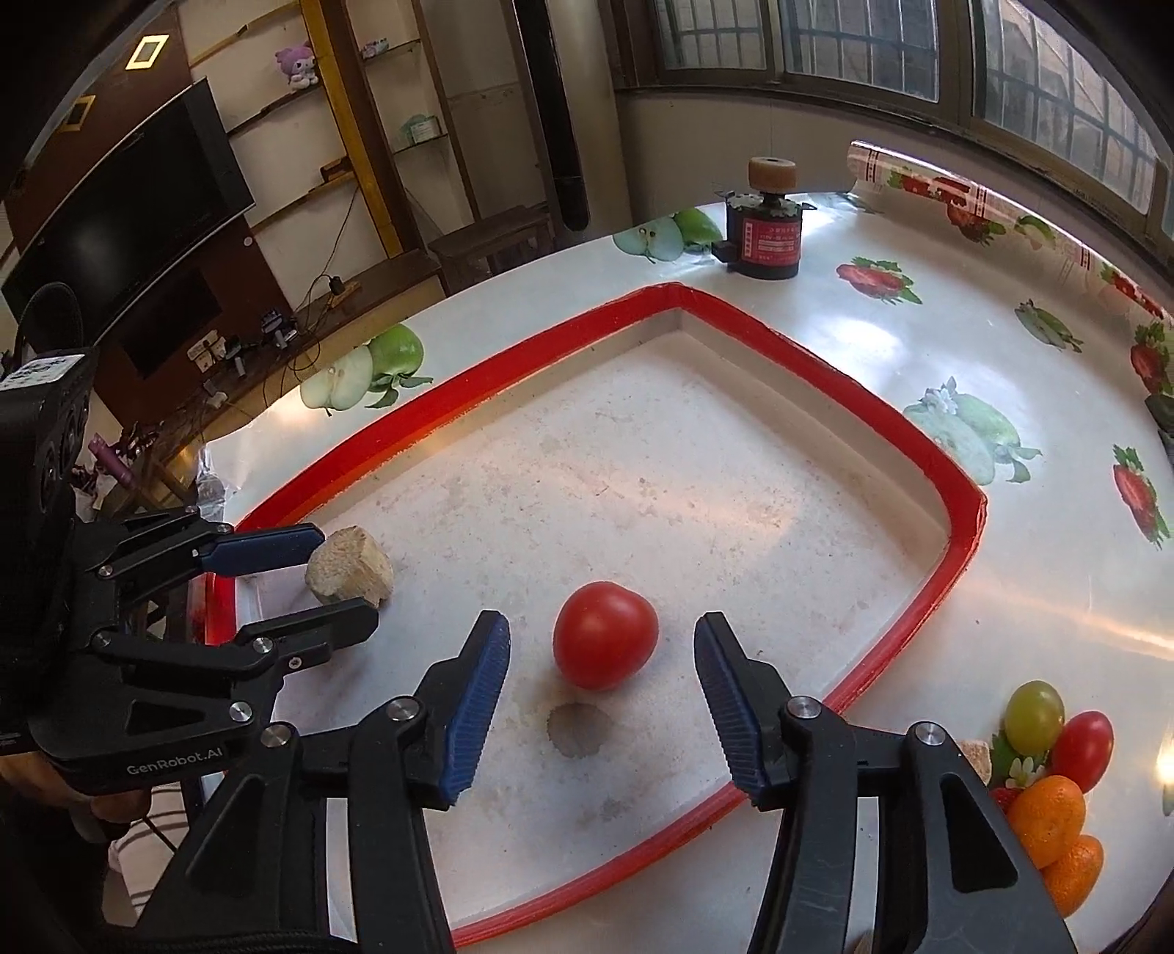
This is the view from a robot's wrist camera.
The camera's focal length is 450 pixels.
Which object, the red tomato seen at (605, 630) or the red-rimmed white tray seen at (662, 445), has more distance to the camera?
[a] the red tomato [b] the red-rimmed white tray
b
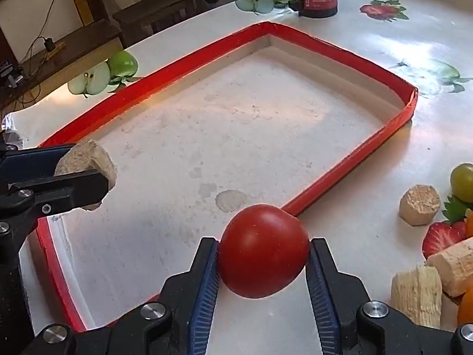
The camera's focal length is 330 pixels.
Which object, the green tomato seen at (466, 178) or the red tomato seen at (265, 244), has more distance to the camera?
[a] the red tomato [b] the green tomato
b
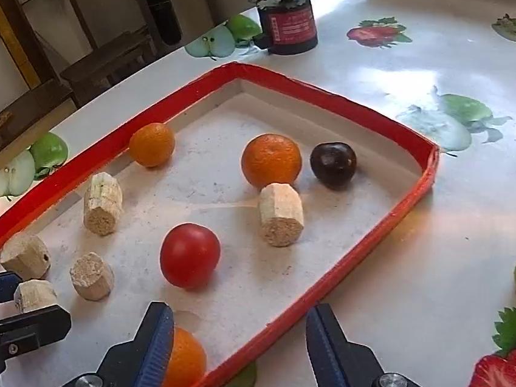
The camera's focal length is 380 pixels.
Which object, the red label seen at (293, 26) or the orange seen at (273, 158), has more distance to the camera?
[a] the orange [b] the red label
b
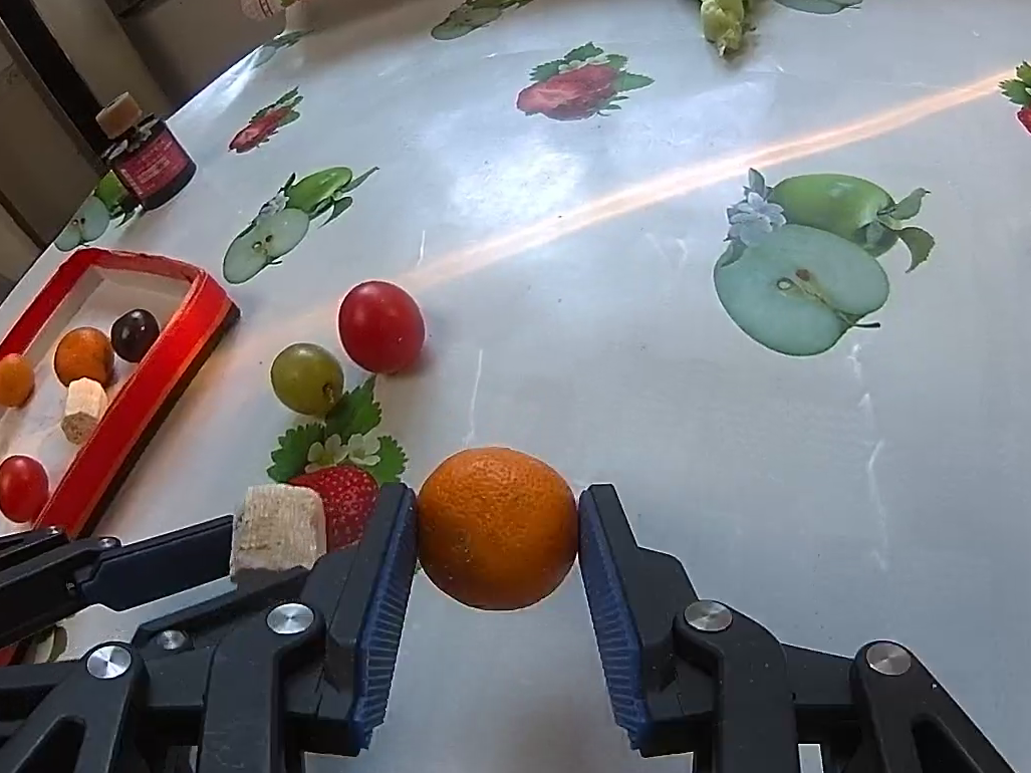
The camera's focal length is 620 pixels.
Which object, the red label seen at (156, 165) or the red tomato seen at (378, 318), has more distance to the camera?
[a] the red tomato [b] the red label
b
